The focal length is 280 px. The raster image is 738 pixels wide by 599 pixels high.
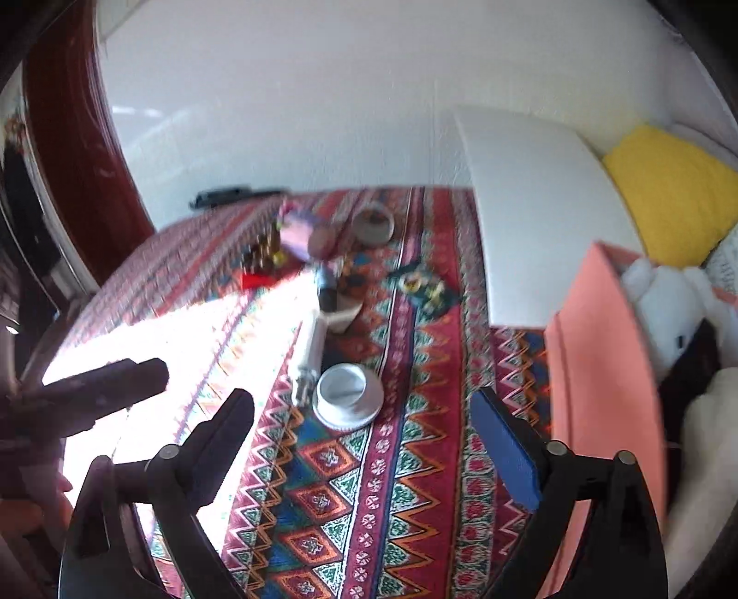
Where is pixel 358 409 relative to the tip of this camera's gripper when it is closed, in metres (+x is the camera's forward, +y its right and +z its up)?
(0.086, -0.005, -0.040)

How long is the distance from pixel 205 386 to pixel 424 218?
40.2 cm

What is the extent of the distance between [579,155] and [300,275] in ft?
1.85

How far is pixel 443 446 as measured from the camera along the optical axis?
0.661ft

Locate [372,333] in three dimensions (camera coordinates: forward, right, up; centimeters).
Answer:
(29.5, 1.0, -2.2)

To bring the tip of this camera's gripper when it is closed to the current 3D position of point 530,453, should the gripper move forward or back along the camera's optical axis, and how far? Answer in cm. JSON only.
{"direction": "back", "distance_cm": 6.5}

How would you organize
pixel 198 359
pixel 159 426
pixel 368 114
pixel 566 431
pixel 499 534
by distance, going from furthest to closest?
pixel 368 114
pixel 198 359
pixel 159 426
pixel 566 431
pixel 499 534

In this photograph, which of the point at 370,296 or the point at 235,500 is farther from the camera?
the point at 370,296

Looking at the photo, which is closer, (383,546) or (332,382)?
(383,546)

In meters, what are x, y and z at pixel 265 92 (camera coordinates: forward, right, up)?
(0.504, -0.234, 0.528)

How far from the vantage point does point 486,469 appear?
0.18 meters

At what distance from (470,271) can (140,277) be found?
2.177ft

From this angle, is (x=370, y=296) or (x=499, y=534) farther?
(x=370, y=296)

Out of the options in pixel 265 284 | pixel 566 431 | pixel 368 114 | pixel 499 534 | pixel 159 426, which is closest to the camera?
pixel 499 534

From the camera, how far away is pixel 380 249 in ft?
1.31

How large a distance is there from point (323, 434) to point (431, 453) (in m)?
0.09

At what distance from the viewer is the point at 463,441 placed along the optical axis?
0.20 metres

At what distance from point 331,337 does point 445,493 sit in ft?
0.62

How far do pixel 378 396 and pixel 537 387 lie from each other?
14.7 cm

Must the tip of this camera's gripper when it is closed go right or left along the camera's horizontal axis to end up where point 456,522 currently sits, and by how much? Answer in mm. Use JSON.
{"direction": "right", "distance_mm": 66}

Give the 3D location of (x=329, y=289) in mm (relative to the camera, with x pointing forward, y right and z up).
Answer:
(317, -38, 25)

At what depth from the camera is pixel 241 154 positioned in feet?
2.07

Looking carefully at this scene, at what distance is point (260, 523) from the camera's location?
170mm

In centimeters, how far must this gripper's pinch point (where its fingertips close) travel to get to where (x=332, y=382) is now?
10.2

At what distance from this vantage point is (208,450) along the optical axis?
0.220ft

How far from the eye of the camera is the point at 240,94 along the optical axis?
0.51m

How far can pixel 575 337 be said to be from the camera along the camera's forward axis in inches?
7.62
